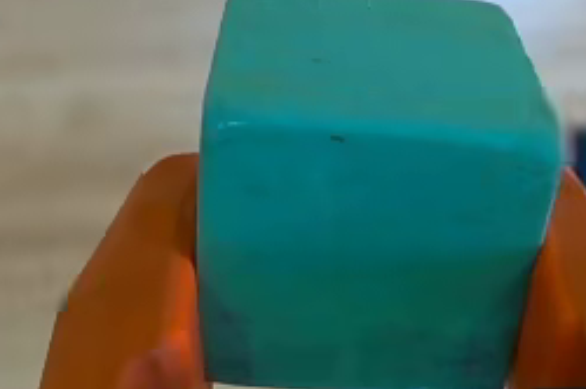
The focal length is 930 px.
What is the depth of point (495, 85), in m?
0.108
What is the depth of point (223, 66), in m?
0.107
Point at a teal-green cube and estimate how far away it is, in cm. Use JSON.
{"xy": [383, 146], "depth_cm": 10.0}
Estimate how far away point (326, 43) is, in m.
0.113
